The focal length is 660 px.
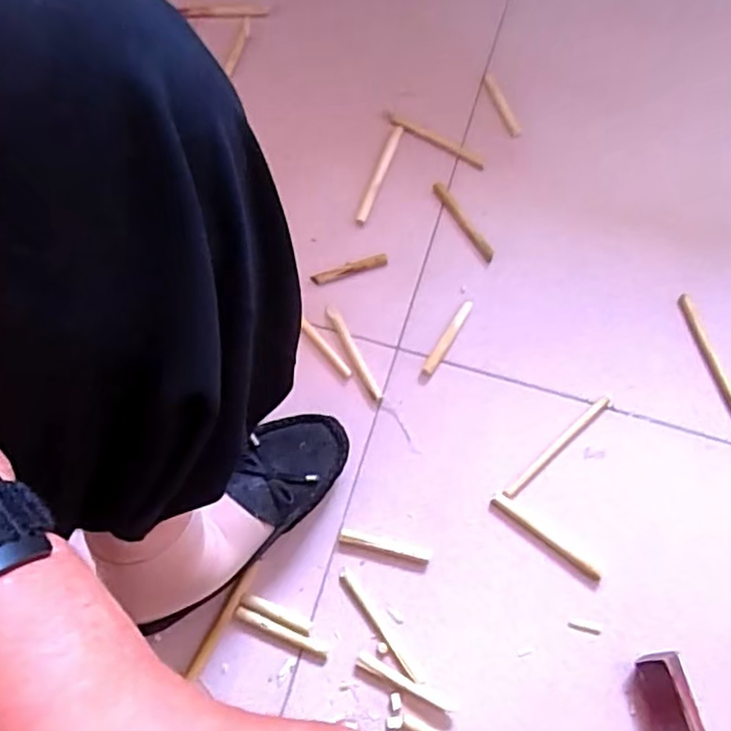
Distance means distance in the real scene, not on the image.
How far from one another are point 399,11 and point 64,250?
1.977ft

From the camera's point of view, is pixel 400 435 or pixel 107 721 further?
pixel 400 435

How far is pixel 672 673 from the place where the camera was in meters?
0.492

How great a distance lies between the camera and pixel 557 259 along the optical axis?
0.611 meters

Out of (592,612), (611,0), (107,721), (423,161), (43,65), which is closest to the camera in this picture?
(107,721)

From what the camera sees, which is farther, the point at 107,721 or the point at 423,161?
the point at 423,161

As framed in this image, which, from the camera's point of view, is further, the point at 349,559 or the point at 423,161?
the point at 423,161

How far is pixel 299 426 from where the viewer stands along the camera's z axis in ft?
1.843

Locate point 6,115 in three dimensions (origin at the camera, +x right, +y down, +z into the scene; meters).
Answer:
(-0.112, -0.078, 0.207)

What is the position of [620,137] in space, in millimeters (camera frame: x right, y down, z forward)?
(254, -227, 646)

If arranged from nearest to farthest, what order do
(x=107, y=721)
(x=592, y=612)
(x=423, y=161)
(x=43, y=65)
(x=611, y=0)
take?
(x=107, y=721), (x=43, y=65), (x=592, y=612), (x=423, y=161), (x=611, y=0)

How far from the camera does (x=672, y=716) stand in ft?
1.611

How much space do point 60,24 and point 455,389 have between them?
445 millimetres

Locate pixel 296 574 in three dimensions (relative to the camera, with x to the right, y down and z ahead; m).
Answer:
(-0.058, 0.178, 0.561)

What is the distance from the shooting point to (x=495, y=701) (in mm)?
525

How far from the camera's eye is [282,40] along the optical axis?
698 mm

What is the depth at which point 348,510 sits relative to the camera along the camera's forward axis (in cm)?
57.5

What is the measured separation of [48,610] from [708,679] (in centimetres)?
51.5

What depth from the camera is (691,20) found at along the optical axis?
0.705 metres

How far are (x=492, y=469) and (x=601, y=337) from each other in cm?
15.9

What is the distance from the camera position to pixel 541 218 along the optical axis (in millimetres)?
623

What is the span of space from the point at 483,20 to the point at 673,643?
0.626 meters

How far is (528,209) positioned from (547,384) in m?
0.173
